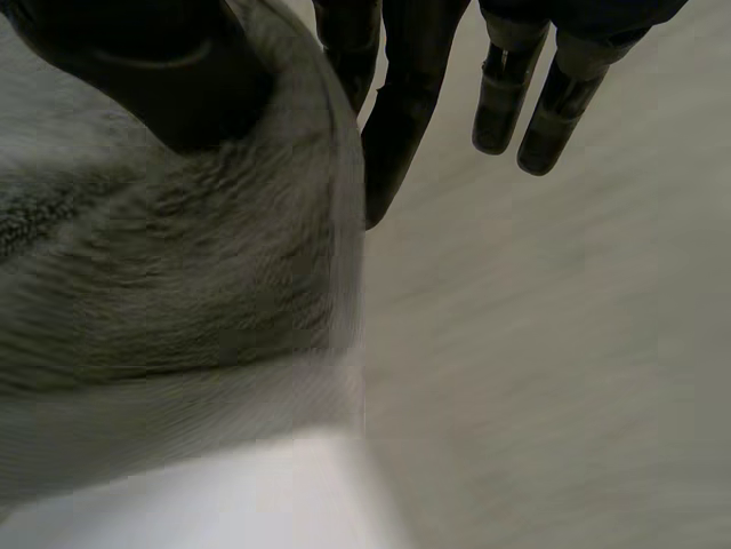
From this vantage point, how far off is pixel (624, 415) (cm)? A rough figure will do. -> 51 centimeters
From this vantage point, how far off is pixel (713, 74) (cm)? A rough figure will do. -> 51 centimeters
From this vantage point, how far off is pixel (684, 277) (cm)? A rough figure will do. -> 50 centimeters
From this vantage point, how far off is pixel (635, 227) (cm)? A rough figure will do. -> 52 centimeters
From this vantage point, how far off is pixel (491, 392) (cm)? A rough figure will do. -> 57 centimeters
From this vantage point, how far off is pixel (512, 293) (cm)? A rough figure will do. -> 57 centimeters
